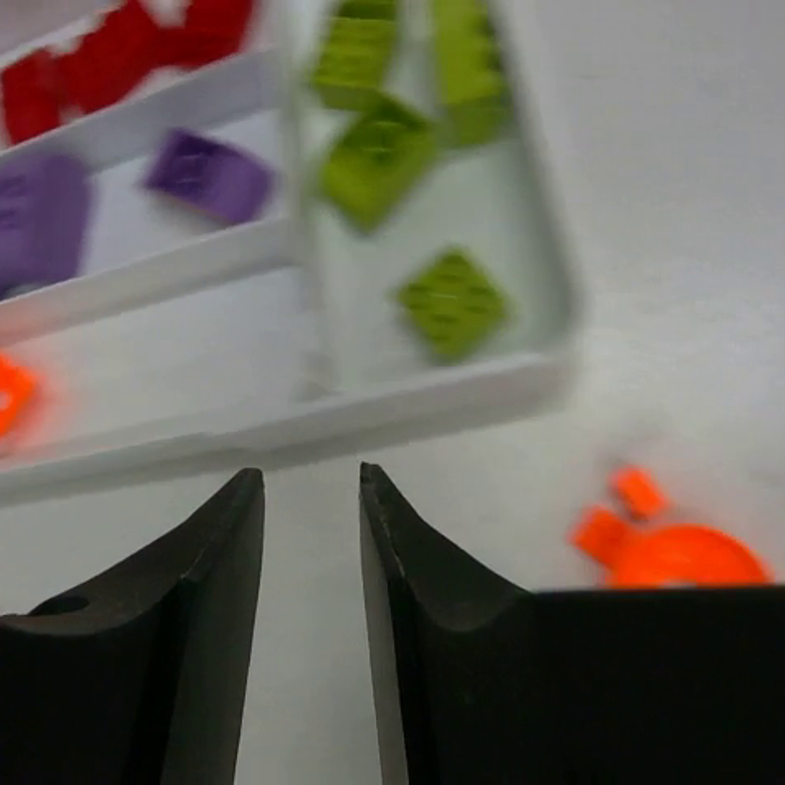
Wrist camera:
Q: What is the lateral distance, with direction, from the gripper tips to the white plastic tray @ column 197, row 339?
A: Left 55 mm.
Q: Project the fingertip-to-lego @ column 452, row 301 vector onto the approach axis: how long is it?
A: 94 mm.
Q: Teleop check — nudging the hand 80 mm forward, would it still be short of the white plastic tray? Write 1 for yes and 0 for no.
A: 1
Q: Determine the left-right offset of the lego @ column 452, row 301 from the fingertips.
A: Right 48 mm.
